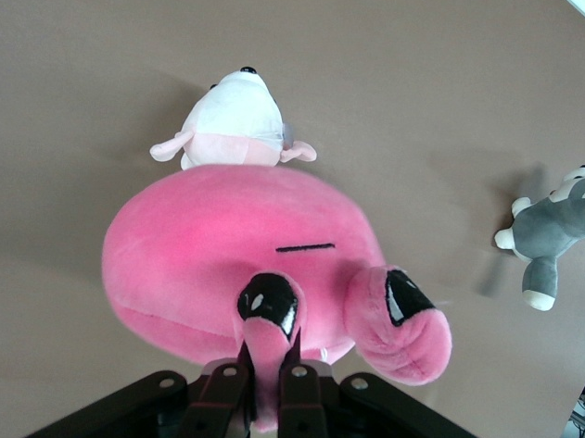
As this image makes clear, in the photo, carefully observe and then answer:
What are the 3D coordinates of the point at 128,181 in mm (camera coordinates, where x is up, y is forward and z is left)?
(49, 461, 210)

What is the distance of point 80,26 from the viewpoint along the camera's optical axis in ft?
1.355

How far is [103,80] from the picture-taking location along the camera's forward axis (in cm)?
43.1

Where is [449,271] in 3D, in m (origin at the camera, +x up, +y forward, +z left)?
(-0.101, 0.677, -0.298)

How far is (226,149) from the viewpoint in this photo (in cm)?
33.4

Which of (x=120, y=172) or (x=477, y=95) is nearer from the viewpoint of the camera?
(x=120, y=172)

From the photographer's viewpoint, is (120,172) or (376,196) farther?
(376,196)

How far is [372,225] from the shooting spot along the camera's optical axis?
1.958 feet

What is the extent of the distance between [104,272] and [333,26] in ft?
1.529

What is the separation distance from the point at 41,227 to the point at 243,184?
367 mm

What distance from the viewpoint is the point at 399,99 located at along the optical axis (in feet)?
1.869

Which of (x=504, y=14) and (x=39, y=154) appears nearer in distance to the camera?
(x=39, y=154)

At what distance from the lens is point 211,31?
46.0 cm

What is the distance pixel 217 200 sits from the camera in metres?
0.195

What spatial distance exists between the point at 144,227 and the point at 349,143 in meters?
0.417

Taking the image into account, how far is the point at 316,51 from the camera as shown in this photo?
20.09 inches

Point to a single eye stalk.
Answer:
(268, 318)

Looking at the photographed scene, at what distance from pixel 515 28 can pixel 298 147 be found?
521 millimetres
